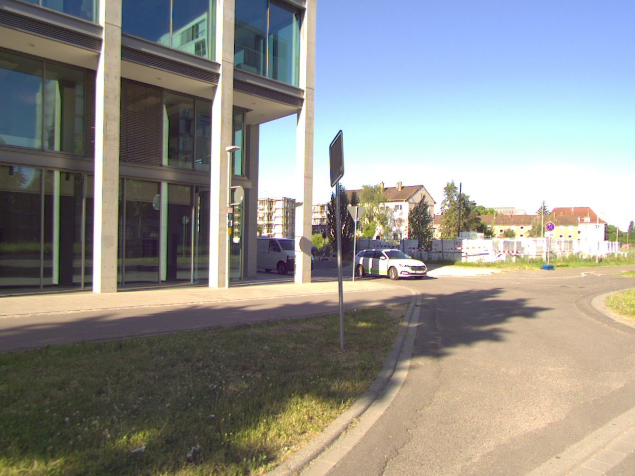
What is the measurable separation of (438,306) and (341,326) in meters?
5.62

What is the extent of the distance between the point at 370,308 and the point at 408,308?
109cm

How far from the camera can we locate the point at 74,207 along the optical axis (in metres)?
16.8

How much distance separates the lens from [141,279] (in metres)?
19.0

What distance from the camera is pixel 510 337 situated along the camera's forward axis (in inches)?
346

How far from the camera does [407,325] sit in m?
9.55

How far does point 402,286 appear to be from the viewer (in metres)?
19.6

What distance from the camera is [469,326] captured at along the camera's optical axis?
10.0 meters

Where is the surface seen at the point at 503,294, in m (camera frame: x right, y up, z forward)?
(6.07, -1.79, 16.91)

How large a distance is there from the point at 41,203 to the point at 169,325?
25.7ft

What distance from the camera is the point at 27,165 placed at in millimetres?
14308

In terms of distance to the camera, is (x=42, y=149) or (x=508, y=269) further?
(x=508, y=269)

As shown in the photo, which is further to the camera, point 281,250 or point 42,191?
point 281,250

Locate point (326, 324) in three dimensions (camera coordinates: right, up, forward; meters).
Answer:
(0.16, -1.54, 9.26)

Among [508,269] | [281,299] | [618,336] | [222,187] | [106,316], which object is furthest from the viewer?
[508,269]

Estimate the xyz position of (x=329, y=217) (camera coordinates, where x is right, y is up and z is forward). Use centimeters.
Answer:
(106, 174, 4440)

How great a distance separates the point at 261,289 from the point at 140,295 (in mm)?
4428

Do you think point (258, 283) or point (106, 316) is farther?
point (258, 283)

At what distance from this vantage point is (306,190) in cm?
1986

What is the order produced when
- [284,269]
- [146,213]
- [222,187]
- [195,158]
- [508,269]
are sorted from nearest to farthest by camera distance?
[222,187], [195,158], [284,269], [508,269], [146,213]

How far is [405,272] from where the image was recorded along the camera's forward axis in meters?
24.2

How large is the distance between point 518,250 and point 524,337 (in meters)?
27.8

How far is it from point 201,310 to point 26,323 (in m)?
3.73
